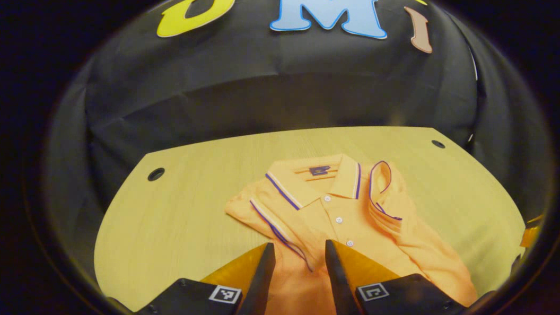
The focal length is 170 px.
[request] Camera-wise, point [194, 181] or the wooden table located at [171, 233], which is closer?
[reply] the wooden table located at [171, 233]
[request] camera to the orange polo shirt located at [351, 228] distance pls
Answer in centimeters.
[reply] about 19.6cm
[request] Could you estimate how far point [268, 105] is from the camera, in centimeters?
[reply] about 46.5cm
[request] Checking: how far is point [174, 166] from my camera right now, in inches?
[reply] about 15.3in
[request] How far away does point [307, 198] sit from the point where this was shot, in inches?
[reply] about 10.3in
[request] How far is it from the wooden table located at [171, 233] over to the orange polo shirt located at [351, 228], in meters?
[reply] about 0.280m
